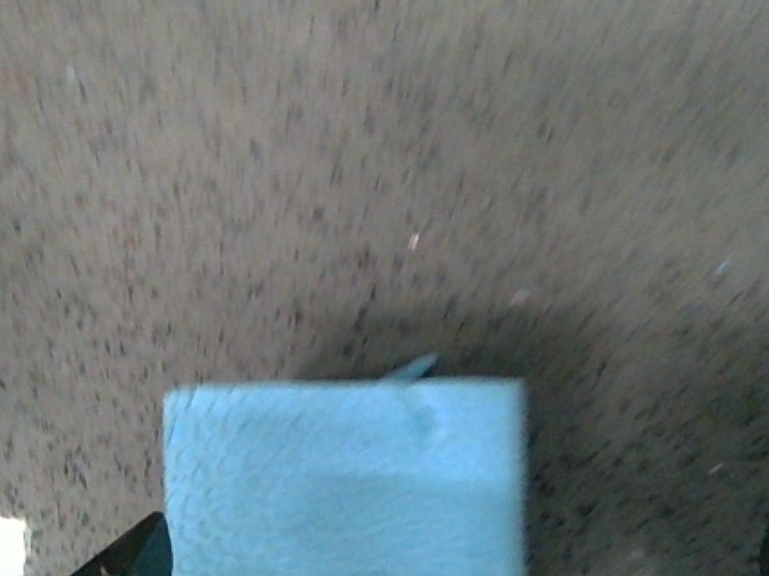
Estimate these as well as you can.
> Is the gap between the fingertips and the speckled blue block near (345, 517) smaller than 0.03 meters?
yes
